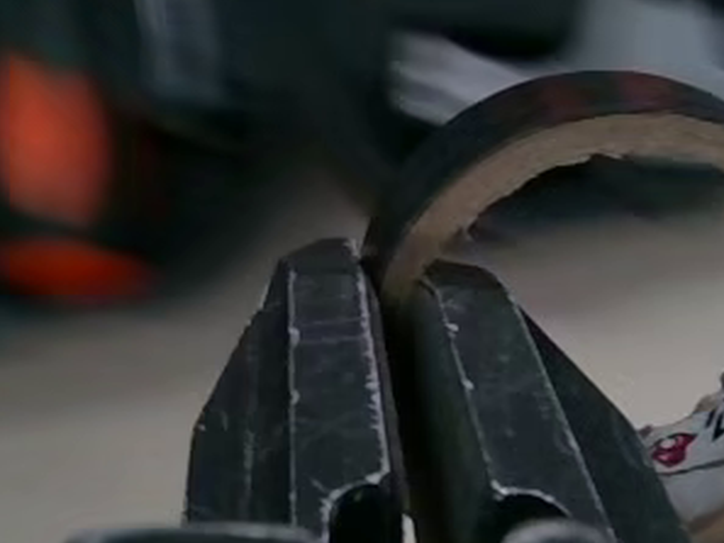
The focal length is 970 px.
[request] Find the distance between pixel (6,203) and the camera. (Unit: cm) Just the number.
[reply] 18.5
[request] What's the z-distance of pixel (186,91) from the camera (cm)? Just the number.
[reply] 19.5
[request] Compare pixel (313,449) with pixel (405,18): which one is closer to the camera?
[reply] pixel (313,449)
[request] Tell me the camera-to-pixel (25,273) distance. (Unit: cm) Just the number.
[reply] 18.1
